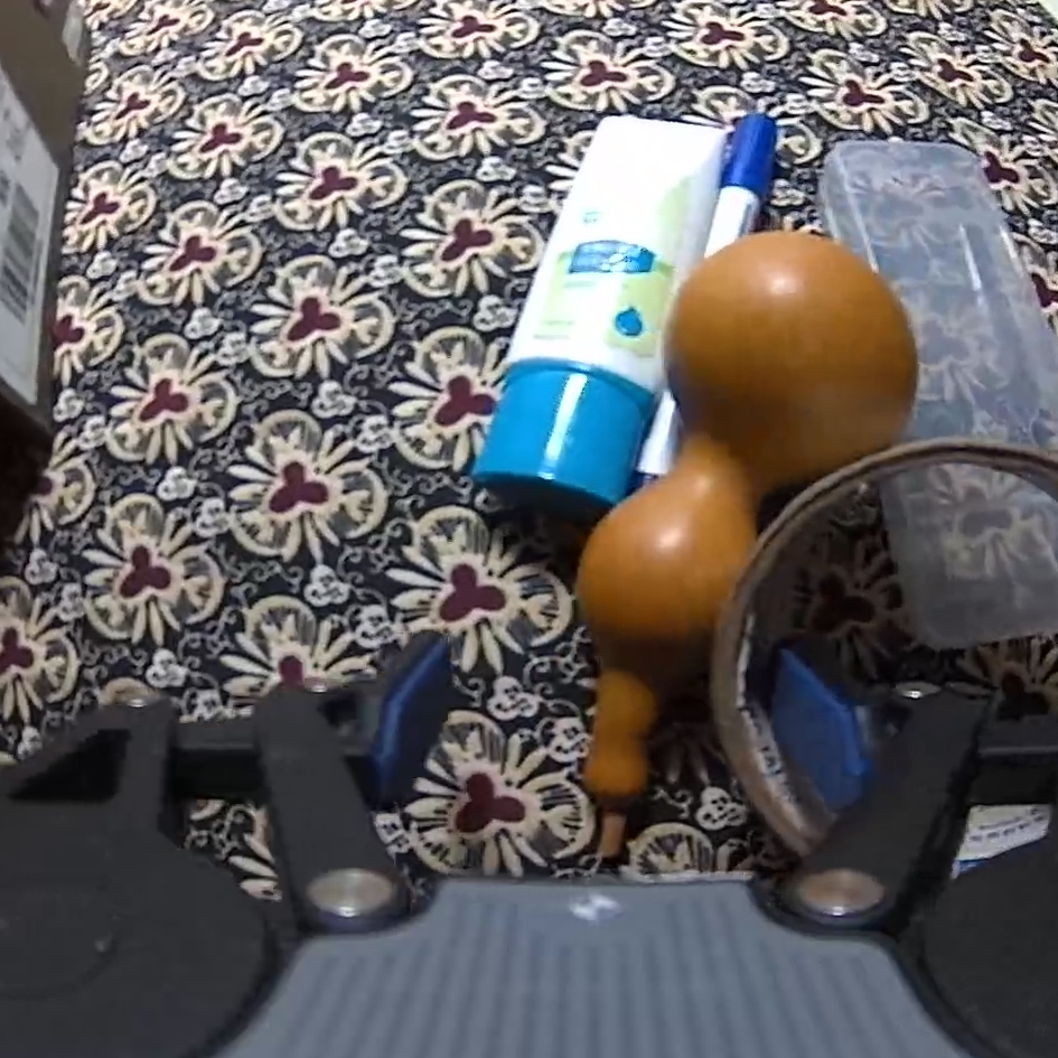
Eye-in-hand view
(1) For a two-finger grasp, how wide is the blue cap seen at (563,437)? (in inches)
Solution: Around 1.4 inches
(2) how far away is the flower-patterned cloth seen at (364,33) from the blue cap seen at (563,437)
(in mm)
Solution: Around 189 millimeters
